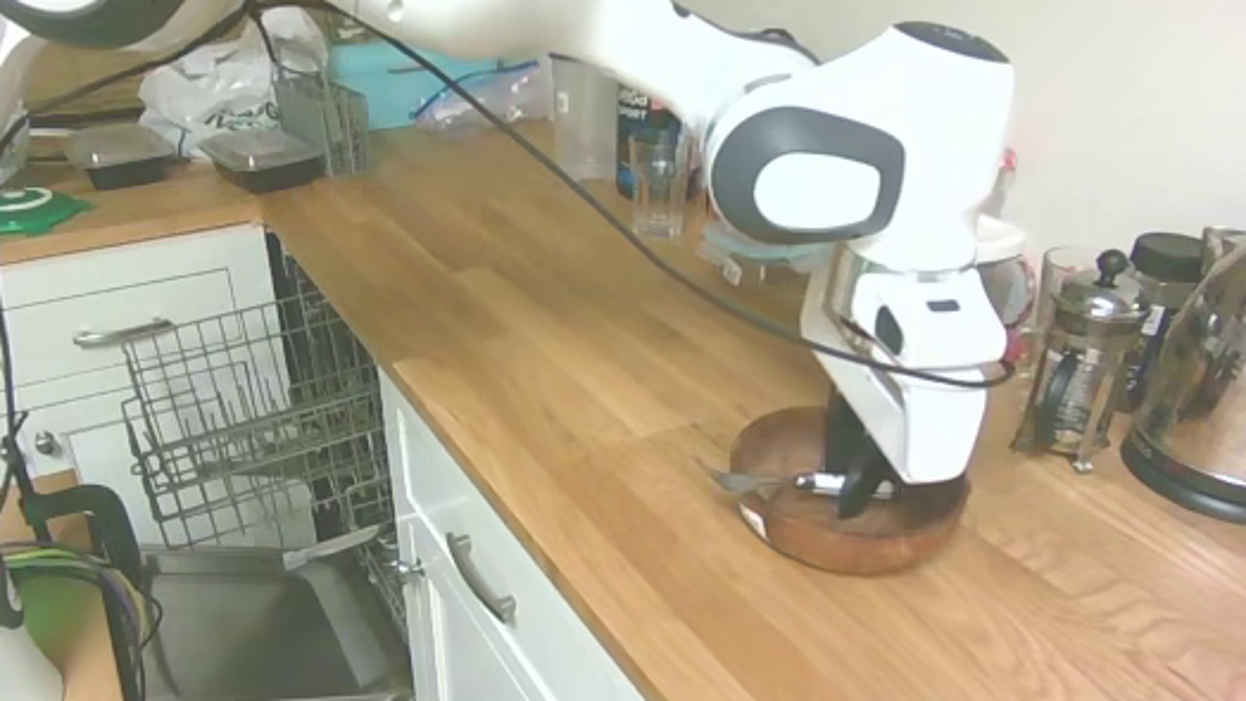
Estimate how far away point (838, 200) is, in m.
0.52
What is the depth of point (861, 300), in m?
0.58
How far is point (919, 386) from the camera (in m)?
0.54
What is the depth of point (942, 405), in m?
0.55
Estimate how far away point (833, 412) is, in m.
0.69
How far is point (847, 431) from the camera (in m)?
0.69
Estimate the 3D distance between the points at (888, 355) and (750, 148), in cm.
15.8
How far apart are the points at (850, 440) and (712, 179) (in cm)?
25.9
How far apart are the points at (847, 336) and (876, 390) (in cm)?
5.6
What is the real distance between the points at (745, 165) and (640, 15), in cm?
13.9
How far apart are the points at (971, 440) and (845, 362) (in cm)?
11.6
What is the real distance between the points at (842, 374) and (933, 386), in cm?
11.4
